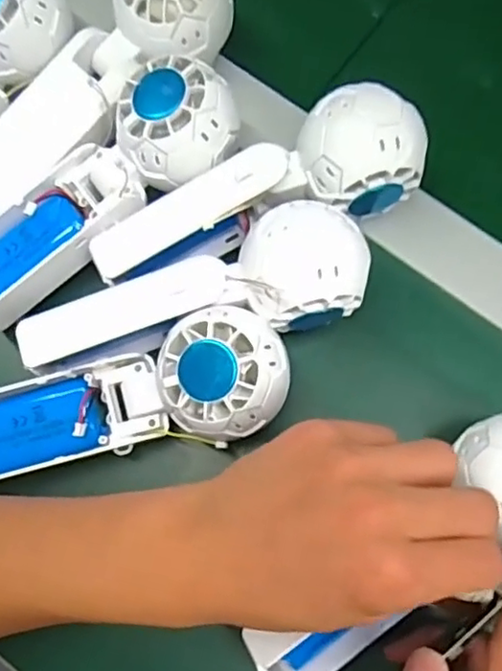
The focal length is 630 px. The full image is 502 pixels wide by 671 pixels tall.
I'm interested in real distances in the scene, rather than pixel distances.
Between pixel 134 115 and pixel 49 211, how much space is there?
2.65 inches

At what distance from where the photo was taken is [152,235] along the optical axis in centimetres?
32.3

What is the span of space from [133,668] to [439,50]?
393 millimetres

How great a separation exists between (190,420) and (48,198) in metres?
0.143

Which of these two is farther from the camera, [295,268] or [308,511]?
[295,268]

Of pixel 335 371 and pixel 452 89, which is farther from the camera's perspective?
pixel 452 89

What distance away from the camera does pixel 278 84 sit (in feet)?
1.281

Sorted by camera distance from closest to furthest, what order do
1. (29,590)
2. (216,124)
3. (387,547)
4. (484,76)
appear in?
(387,547)
(29,590)
(216,124)
(484,76)

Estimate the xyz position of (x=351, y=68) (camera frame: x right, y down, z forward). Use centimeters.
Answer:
(6.0, -16.0, 40.1)

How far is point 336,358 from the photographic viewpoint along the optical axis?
0.343 meters

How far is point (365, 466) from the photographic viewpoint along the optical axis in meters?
0.227

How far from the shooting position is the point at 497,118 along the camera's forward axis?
1.293 feet

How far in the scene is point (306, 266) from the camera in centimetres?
29.3

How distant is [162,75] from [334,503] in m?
0.223

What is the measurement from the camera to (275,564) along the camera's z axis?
227mm

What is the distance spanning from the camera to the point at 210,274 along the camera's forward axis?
306 mm

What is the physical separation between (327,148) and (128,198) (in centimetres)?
10.2

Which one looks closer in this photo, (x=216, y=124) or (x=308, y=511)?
(x=308, y=511)

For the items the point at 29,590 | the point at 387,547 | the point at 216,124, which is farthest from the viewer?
the point at 216,124

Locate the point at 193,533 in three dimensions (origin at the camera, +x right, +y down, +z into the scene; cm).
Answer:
(-2.4, 8.0, 24.9)

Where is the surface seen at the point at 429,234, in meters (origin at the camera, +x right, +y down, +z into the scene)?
(0.098, -0.055, 0.358)

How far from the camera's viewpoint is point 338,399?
13.49 inches

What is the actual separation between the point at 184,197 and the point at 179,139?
0.091 feet
